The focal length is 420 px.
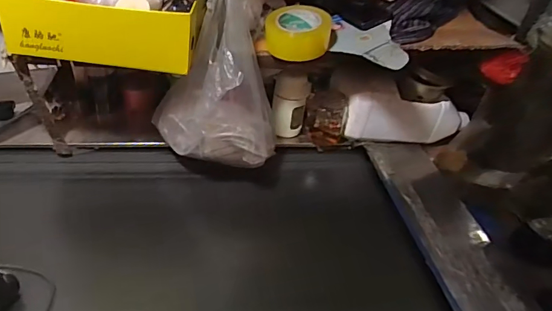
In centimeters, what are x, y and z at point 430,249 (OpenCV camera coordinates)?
(26.1, 16.1, 84.0)

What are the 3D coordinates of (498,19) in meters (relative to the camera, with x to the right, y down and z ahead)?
(0.430, -0.275, 0.919)

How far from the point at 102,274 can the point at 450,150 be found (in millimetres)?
826

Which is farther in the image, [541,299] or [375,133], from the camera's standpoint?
[375,133]

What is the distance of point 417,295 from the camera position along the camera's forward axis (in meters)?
0.840

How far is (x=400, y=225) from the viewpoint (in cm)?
90.0

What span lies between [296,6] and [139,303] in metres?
0.643

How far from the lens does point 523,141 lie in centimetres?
100.7

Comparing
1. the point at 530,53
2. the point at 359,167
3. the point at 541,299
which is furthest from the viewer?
the point at 359,167

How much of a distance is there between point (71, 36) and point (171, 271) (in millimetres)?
475

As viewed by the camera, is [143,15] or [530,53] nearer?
[143,15]

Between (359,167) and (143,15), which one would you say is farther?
(359,167)

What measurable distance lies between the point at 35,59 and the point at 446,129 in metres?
0.904

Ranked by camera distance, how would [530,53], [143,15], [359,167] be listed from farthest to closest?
[359,167], [530,53], [143,15]

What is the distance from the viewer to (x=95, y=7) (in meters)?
0.639

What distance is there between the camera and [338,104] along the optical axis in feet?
3.257

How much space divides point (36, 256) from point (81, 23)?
0.463 meters

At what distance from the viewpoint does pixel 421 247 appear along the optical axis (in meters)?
0.851

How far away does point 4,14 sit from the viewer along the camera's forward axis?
0.622 m

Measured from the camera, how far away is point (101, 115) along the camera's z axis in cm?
101.9

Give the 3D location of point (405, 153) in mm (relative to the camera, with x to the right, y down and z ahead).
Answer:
(293, -9, 1084)

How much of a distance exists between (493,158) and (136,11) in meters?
0.924

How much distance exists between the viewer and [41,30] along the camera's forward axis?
0.644m
